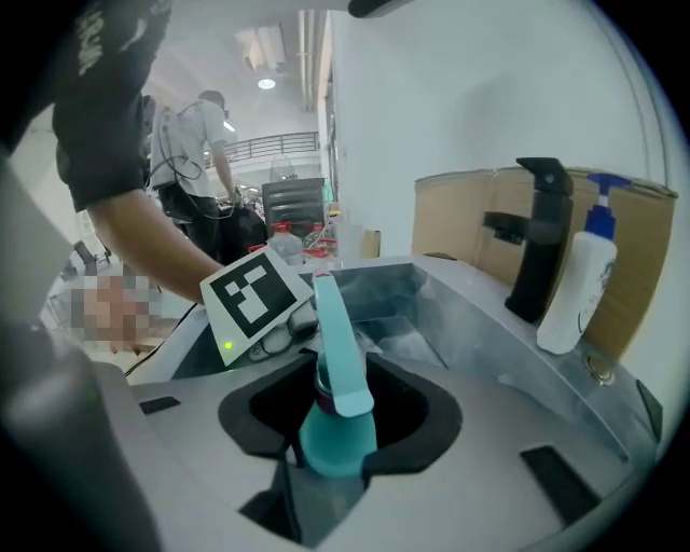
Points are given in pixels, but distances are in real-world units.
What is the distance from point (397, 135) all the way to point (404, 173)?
186 mm

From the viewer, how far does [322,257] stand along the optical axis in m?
0.87

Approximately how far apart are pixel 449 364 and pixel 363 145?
128.1 centimetres

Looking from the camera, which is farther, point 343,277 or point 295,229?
point 295,229

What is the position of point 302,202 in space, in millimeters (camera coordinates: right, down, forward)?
(-319, -546, 1203)

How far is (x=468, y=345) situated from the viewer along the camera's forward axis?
18.6 centimetres

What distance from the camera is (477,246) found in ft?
0.96

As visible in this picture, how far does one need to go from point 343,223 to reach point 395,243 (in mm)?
498

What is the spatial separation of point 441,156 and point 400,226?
337 mm

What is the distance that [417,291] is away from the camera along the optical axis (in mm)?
311

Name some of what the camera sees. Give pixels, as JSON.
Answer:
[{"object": "person", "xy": [198, 146]}]

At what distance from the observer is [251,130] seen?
13.239 feet

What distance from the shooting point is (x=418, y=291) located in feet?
1.01

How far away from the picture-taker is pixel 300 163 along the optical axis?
4.86 metres

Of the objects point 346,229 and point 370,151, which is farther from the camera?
point 346,229

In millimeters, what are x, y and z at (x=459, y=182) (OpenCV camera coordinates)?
(281, -215, 317)

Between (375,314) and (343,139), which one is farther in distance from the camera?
(343,139)

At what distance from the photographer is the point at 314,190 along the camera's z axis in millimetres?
1191
